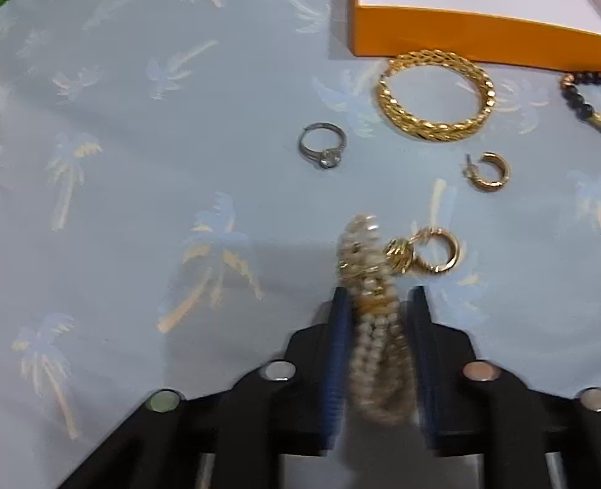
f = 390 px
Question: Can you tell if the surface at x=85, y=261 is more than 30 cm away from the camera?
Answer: no

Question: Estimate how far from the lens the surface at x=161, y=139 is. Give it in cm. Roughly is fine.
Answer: ~17 cm

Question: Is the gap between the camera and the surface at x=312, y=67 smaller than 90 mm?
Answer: no

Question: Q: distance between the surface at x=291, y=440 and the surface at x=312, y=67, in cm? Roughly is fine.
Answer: ~17 cm

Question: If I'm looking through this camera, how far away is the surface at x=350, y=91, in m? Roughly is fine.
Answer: ~0.17 m

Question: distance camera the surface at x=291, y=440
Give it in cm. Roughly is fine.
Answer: ~7 cm

